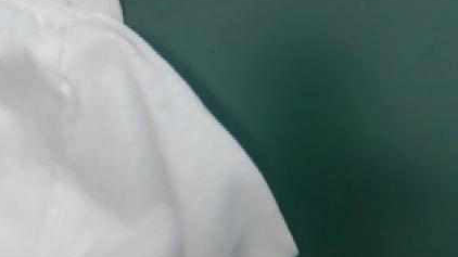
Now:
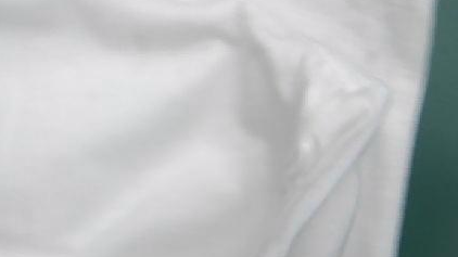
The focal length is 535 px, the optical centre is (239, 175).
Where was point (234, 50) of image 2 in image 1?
out of view
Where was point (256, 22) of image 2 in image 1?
out of view
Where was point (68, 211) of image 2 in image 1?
out of view
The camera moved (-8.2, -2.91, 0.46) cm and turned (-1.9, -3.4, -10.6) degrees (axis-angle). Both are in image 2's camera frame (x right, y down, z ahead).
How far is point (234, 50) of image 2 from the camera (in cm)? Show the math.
Same point in image 1: out of view, so can't triangulate
Depth: about 17.8 cm
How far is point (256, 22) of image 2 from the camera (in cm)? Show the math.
Same point in image 1: out of view, so can't triangulate
Depth: about 17.3 cm
